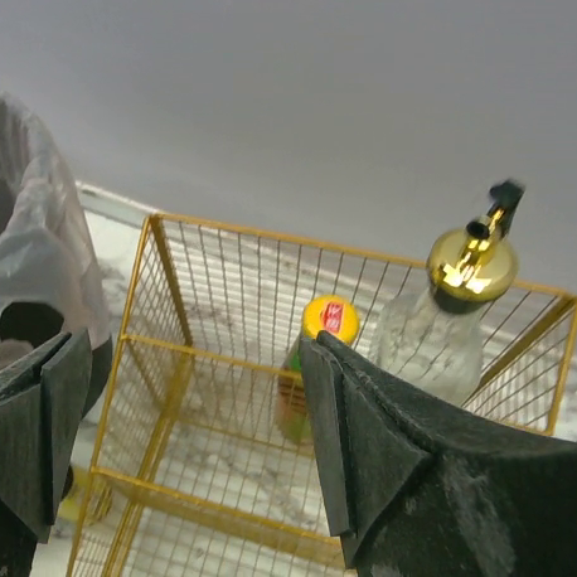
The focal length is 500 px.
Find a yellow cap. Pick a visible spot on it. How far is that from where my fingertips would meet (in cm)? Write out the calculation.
Where the fingertips would meet: pixel (197, 343), depth: about 14.9 cm
Yellow cap: pixel (329, 313), depth: about 28.5 cm
Ahead = object depth - fingertip depth = 28.5 - 14.9 = 13.6 cm
Right of the fingertips: about 7.1 cm
Down from the fingertips: about 0.1 cm
Distance = sqrt(ahead^2 + right^2 + down^2) = sqrt(13.6^2 + 7.1^2 + 0.1^2) = 15.3 cm
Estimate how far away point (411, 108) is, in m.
0.35
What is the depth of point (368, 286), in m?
0.55
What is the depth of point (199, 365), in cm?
51.5
